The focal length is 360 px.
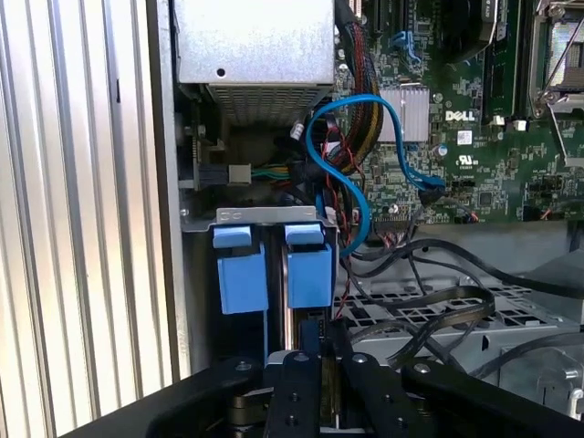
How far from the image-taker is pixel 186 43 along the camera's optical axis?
0.451 ft

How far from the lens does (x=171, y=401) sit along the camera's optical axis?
0.092 metres

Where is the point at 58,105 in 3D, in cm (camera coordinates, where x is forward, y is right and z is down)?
(27.9, -18.2, -9.3)

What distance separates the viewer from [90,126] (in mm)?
285

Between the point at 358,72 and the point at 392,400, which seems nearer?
the point at 392,400

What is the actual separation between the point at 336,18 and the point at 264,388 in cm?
21.7

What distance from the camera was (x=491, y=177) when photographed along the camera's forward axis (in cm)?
31.5

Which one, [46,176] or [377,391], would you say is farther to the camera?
[46,176]

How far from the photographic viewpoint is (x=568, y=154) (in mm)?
322

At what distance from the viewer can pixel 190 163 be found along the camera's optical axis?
0.166 m

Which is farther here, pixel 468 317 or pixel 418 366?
pixel 468 317

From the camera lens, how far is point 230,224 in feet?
0.524

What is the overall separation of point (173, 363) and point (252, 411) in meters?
0.065

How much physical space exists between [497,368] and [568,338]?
47mm

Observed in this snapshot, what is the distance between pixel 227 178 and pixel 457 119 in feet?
0.733

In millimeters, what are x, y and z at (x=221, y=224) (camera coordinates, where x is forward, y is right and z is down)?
(160, -31, 0)

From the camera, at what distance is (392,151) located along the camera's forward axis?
300mm

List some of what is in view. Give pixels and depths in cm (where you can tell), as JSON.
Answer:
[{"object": "black disk wire connector", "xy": [323, 331]}, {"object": "blue cable", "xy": [364, 211]}, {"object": "motherboard", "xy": [484, 137], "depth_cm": 30.9}]
